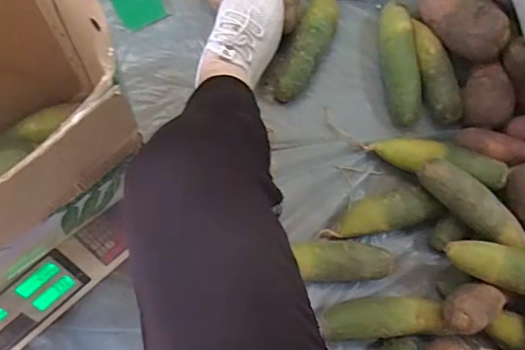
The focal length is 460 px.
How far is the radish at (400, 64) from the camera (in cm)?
72.3
